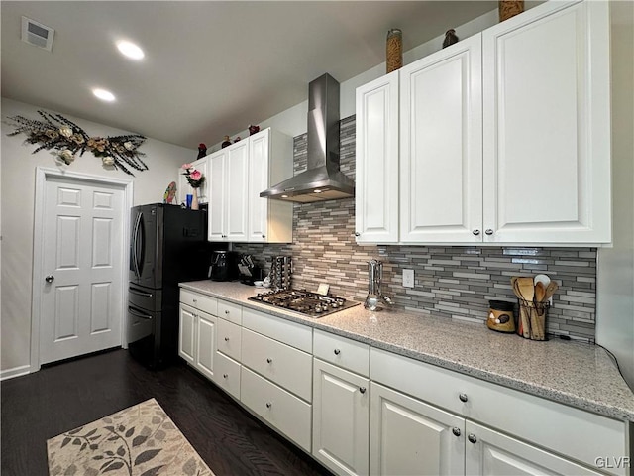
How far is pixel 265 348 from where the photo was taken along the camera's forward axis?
183 centimetres

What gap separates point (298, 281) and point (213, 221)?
128 centimetres

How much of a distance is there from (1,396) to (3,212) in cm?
164

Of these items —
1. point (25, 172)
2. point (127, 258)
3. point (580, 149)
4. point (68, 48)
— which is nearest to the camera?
point (580, 149)

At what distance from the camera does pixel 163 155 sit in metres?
3.54

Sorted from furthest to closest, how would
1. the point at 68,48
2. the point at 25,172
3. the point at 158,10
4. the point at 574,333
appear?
the point at 25,172
the point at 68,48
the point at 158,10
the point at 574,333

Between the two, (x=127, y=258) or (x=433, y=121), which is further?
(x=127, y=258)

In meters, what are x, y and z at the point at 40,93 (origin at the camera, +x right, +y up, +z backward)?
(-2.53, 1.32, -2.41)

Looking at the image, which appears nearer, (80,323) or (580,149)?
(580,149)

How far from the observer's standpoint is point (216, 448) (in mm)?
1734

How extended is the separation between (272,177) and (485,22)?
1.80m

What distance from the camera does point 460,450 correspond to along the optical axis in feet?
3.39

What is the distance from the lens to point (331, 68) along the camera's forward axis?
2.04 m

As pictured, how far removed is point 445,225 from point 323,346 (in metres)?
0.93

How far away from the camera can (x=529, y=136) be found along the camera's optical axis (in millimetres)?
1124

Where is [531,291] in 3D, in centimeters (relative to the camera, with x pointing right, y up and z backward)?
(103, -25, -126)

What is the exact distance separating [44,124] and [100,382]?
8.66 feet

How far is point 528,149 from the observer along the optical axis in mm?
1126

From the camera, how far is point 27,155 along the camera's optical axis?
262cm

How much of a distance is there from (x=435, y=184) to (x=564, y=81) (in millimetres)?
601

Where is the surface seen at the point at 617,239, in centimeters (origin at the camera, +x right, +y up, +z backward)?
(132, -1, -116)

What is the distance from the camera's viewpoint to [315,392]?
1.52 metres
